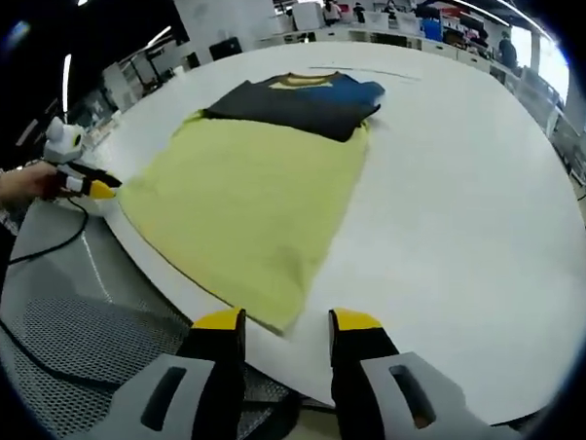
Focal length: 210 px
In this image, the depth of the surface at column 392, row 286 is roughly 0.125 m.
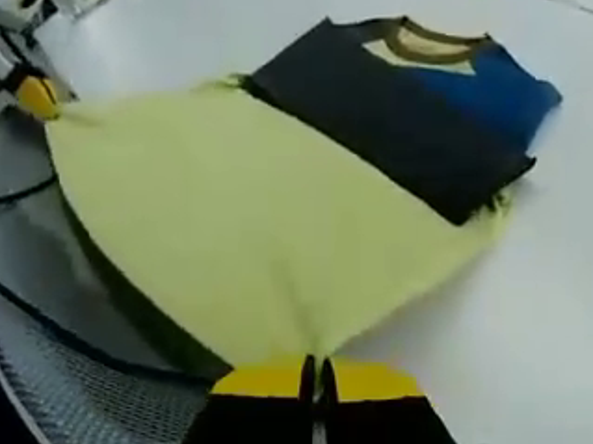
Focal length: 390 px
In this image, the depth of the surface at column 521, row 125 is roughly 0.293 m.
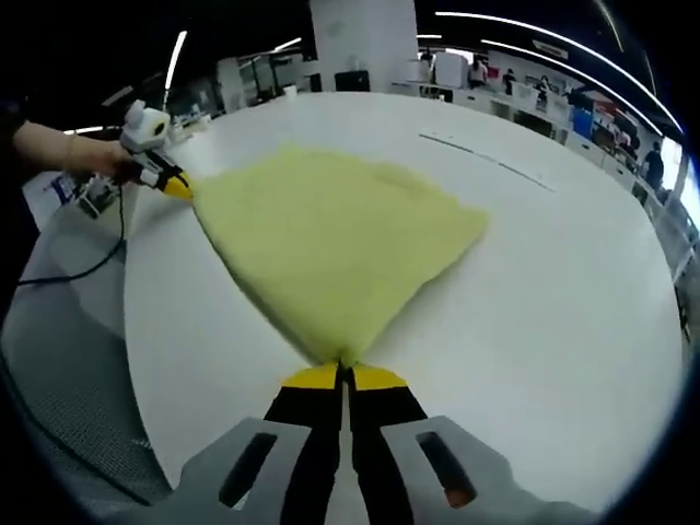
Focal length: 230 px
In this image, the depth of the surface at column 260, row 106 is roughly 1.183 m.
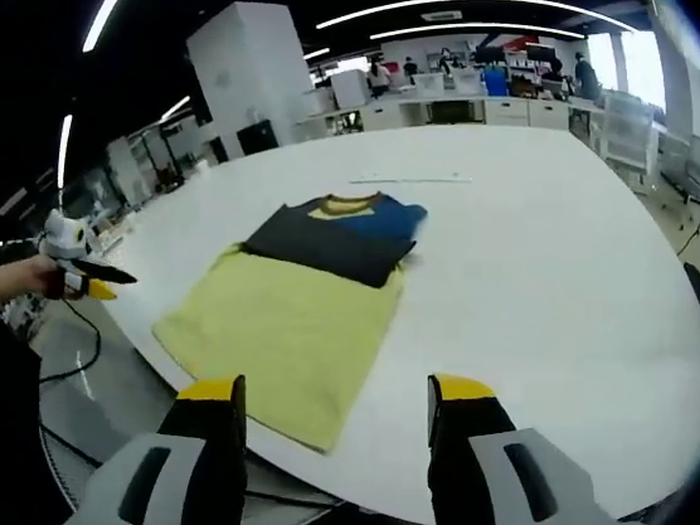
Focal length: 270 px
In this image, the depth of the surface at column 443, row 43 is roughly 4.499 m.
